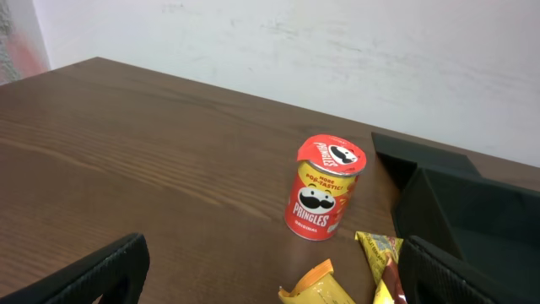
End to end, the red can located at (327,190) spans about 12.0 centimetres.
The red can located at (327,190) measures 5.9 centimetres across.
